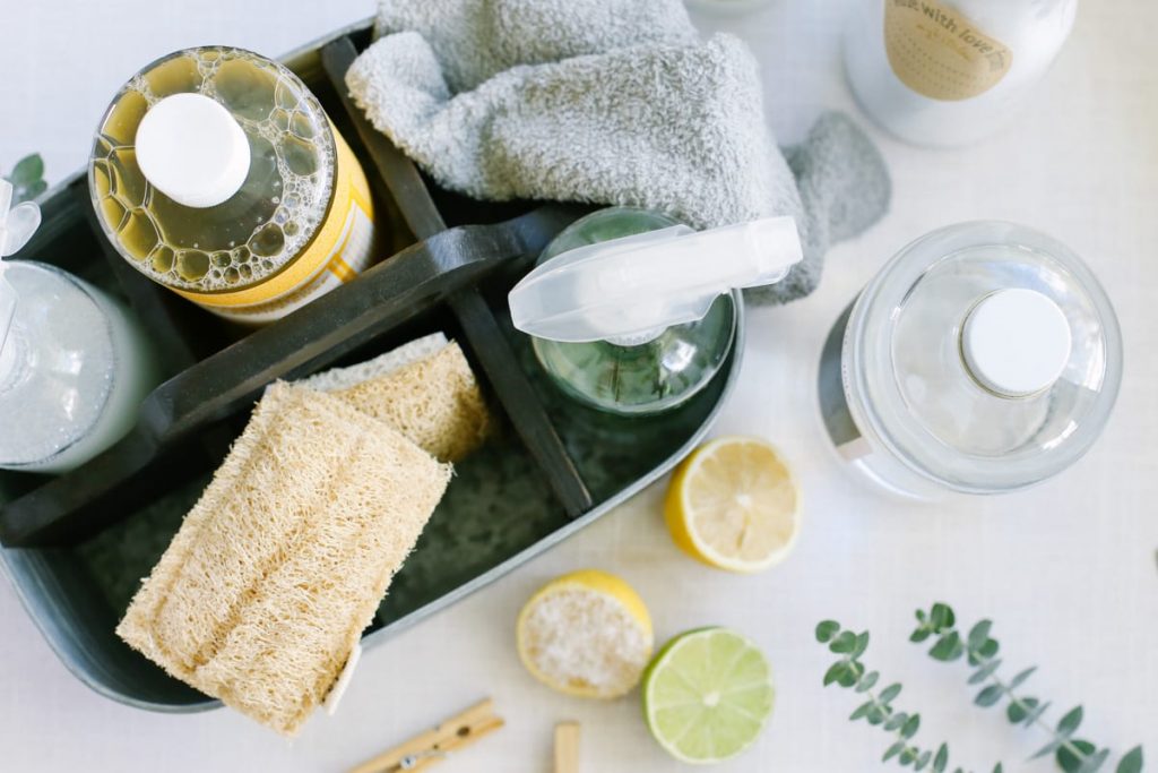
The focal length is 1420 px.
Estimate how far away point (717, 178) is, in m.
0.552
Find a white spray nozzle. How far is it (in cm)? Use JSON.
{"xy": [648, 280], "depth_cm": 48.3}
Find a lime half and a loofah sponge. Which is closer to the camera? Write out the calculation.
Lime half: pixel (708, 694), depth ~ 62.0 cm
Loofah sponge: pixel (284, 554), depth ~ 53.9 cm
Depths: 53.9 < 62.0
Closer: loofah sponge
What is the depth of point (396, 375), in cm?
55.7
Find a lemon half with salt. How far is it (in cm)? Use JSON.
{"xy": [586, 635], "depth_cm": 62.3}
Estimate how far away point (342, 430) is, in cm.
54.4
